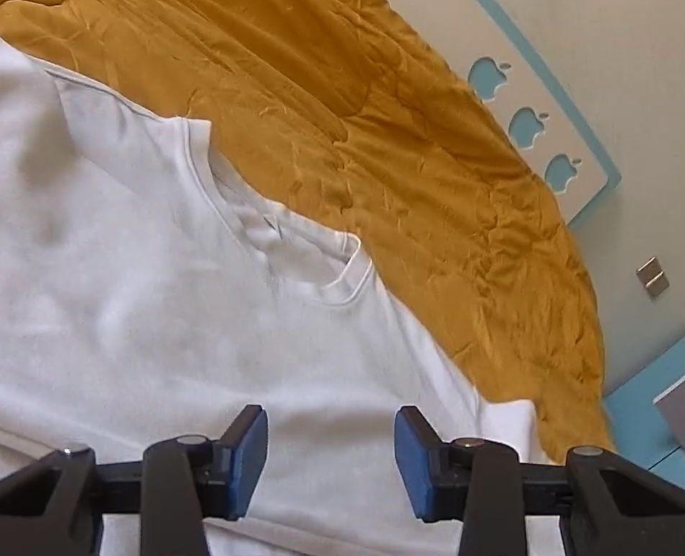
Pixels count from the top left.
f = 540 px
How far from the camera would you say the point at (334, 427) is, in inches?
about 10.7 in
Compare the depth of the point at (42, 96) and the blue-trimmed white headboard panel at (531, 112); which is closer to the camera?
the point at (42, 96)
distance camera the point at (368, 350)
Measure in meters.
about 0.381 m
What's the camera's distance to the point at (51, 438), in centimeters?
about 13.9 cm
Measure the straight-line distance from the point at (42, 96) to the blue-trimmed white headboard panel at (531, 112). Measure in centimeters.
about 124.8 cm
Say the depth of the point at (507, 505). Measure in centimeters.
about 7.6 cm
